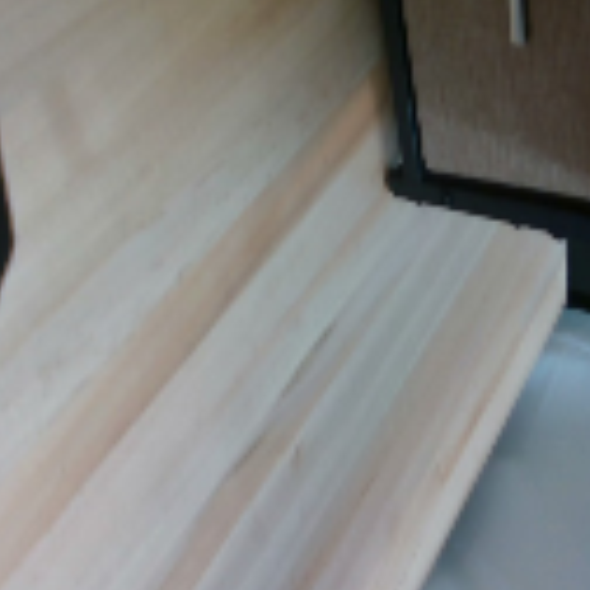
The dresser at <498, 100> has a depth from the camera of 15.6 inches.
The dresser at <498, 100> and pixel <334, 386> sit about 8.1 inches from each other.
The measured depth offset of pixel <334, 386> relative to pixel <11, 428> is 7.4 inches.
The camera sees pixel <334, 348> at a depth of 18.6 inches.
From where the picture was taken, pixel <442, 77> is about 16.4 inches away.
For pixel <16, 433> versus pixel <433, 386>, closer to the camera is pixel <16, 433>.
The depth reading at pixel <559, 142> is 15.0 inches.
